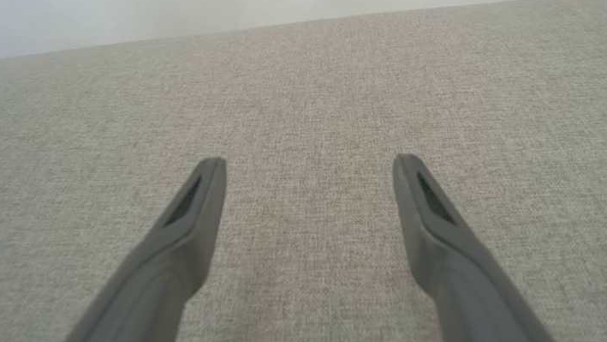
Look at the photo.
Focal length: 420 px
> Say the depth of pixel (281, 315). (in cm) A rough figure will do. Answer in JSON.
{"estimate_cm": 12}
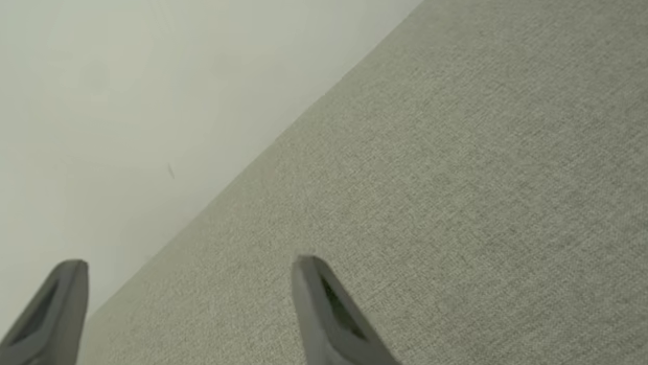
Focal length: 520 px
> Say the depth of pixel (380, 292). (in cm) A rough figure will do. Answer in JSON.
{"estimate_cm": 24}
